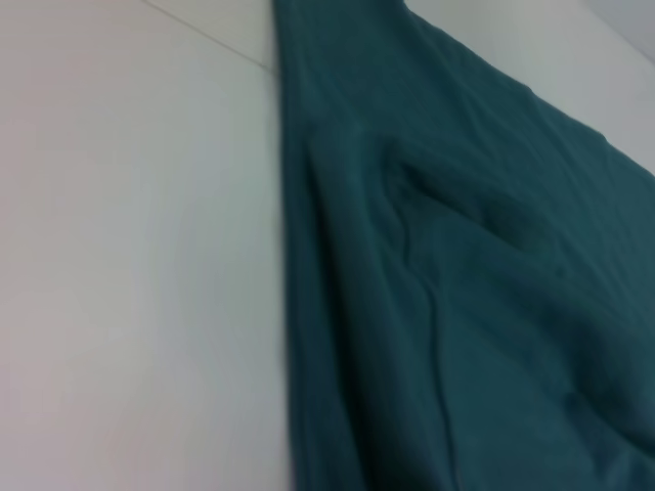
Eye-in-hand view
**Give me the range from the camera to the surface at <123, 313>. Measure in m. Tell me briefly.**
Approximately 0.192 m.

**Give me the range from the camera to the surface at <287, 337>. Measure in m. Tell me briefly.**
Approximately 0.226 m.

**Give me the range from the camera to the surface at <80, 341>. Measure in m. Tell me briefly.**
Approximately 0.179 m.

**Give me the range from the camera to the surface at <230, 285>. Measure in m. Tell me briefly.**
Approximately 0.224 m.

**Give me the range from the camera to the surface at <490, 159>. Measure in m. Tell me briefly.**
Approximately 0.410 m.

